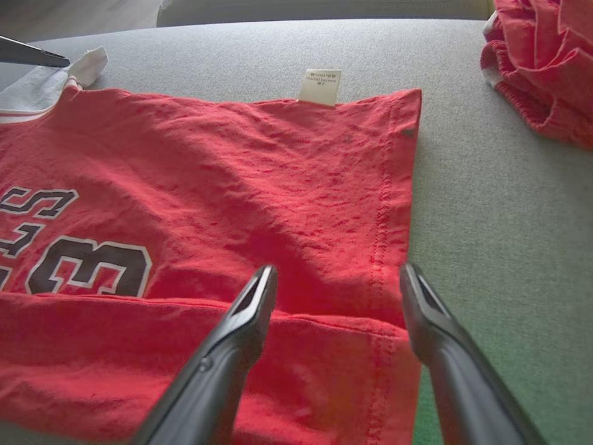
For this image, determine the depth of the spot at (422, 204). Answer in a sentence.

The spot at (422, 204) appears at a camera distance of 166 millimetres.

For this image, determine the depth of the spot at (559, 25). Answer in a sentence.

The spot at (559, 25) appears at a camera distance of 155 millimetres.

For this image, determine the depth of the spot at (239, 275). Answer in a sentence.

The spot at (239, 275) appears at a camera distance of 154 millimetres.

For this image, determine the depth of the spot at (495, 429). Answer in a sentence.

The spot at (495, 429) appears at a camera distance of 47 millimetres.

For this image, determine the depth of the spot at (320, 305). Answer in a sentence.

The spot at (320, 305) appears at a camera distance of 135 millimetres.

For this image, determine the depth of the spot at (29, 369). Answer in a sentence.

The spot at (29, 369) appears at a camera distance of 149 millimetres.

